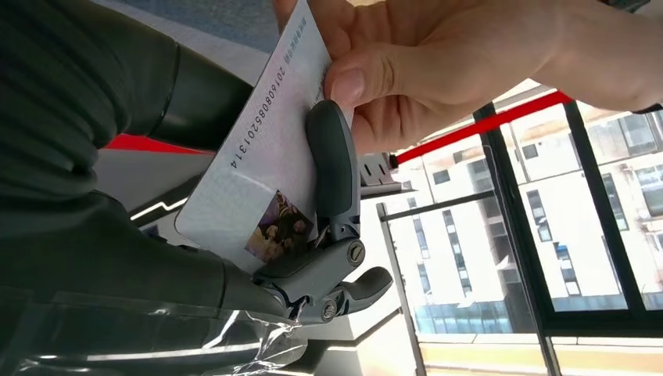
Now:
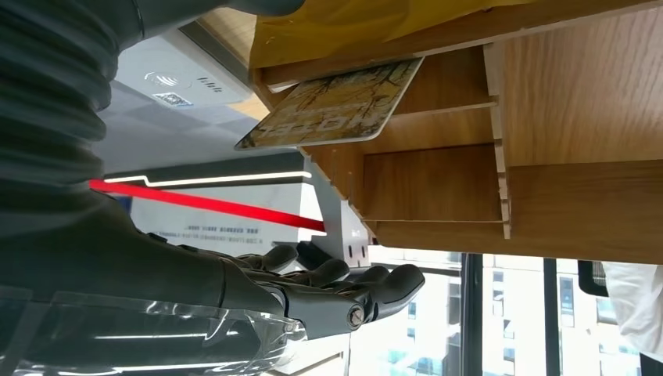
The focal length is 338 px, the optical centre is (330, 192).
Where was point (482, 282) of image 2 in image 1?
[523, 206]
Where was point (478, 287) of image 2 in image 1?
[520, 213]
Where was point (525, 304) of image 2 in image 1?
[573, 219]
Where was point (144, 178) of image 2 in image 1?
[162, 204]
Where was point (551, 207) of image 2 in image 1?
out of view
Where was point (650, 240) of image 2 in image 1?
out of view
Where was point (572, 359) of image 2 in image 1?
[641, 261]
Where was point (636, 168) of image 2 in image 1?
out of view
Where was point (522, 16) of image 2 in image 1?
out of view
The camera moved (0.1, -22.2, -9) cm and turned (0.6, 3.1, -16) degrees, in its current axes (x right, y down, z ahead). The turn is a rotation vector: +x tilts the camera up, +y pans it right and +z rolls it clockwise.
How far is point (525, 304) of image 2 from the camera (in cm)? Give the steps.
Match in image 1: (573, 219)
Lens distortion: small
Corrected for the turn = (573, 219) rotated by (-0.6, -3.1, 16) degrees = (530, 283)
Parallax in y = 283 − 304 = -21 px
Pixels from centre = 283 − 192 = 91 px
Depth = (focal length × move down − pixels from centre × move ahead) ÷ parallax = (338 × (-22.2) − 91 × (-9)) ÷ (-21) = (-7503.6 − (-819)) ÷ (-21) = -6684.6 ÷ (-21) = 318.3 cm
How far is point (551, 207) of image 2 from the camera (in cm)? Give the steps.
Match in image 1: out of view, so can't triangulate
Estimated depth ≈ 20.7 cm
